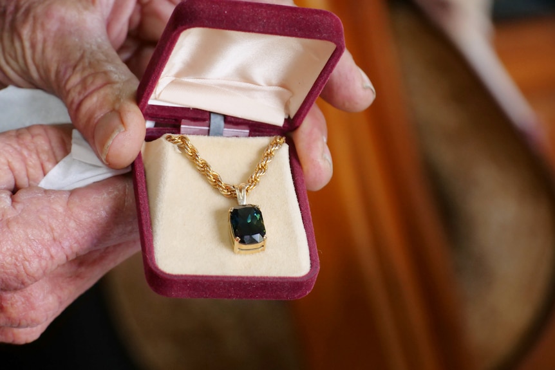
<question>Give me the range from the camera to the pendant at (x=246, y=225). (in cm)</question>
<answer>32.9 cm.</answer>
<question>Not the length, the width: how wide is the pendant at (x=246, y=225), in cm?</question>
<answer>1.3 cm.</answer>
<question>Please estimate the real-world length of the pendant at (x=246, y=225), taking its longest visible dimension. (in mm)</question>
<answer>25 mm.</answer>
